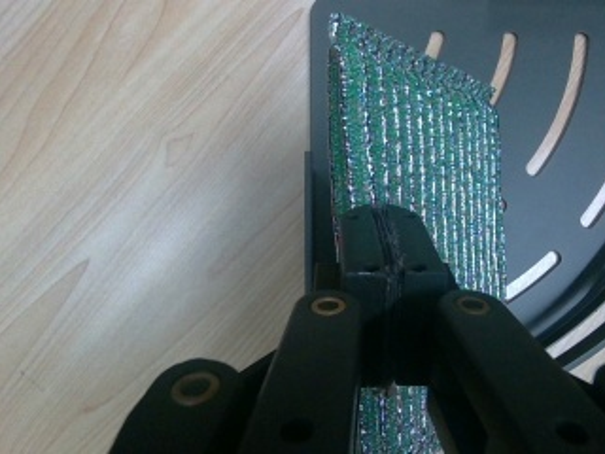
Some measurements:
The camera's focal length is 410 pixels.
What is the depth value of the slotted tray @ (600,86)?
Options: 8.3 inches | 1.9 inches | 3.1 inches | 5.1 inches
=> 8.3 inches
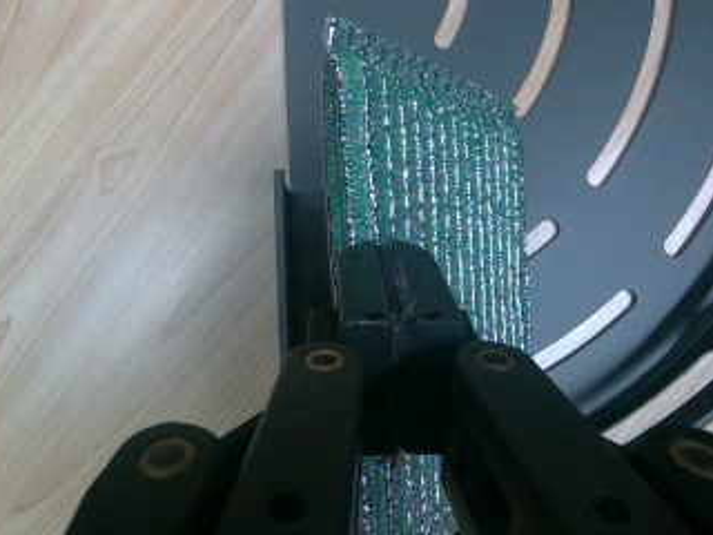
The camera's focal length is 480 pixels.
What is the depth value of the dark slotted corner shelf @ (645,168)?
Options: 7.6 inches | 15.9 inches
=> 7.6 inches
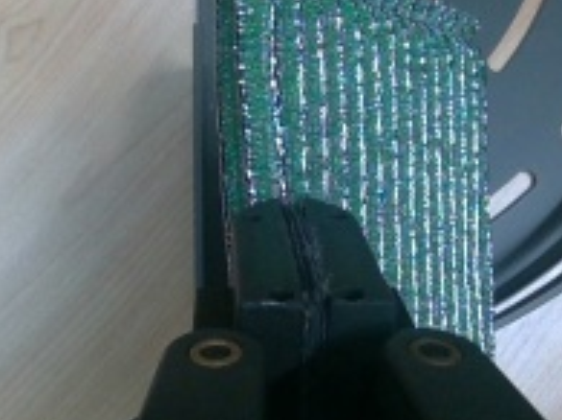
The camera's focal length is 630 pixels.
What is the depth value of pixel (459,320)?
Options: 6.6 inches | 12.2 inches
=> 6.6 inches
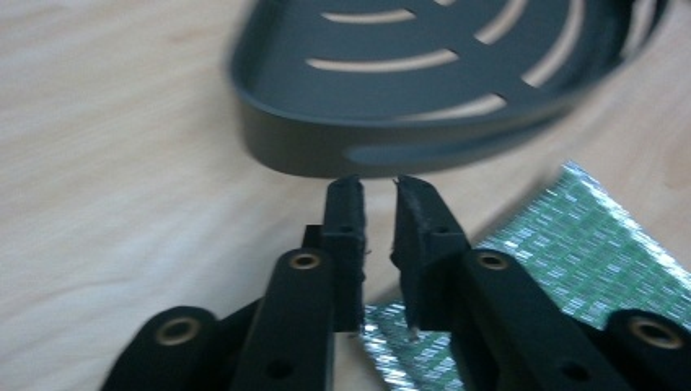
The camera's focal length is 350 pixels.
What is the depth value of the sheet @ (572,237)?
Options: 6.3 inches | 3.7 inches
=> 6.3 inches
